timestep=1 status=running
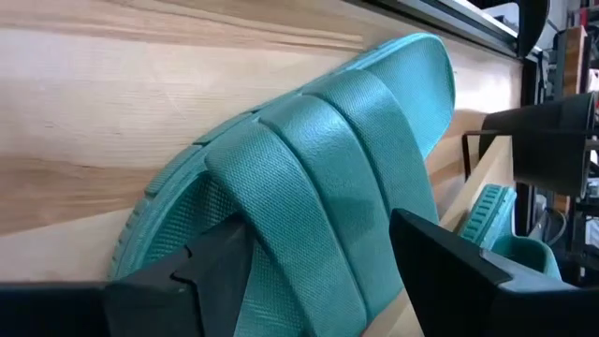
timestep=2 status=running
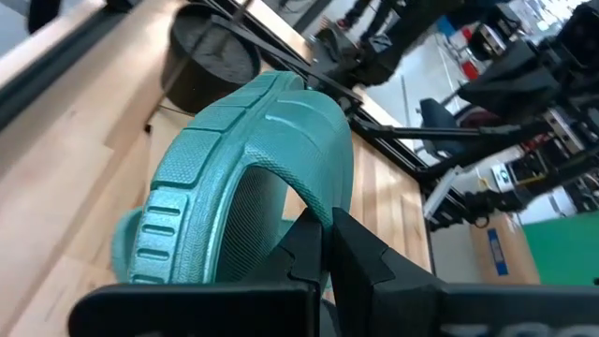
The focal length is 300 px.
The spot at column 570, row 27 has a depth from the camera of 373 mm.
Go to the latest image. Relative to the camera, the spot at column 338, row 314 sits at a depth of 87 mm.
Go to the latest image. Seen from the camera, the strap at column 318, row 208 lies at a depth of 92 mm.
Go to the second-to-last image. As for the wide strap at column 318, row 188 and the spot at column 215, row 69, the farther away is the spot at column 215, row 69.
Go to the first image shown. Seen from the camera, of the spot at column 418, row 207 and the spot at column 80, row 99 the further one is the spot at column 418, row 207.
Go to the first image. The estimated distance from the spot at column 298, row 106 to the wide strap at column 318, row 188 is 33 mm.
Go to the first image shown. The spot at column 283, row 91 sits 158 mm from the camera.
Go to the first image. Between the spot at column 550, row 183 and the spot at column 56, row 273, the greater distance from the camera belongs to the spot at column 550, row 183.
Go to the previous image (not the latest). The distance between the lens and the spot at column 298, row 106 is 118 mm.
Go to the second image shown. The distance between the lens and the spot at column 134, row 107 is 371 mm.
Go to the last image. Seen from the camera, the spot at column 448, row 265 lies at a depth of 2709 mm.
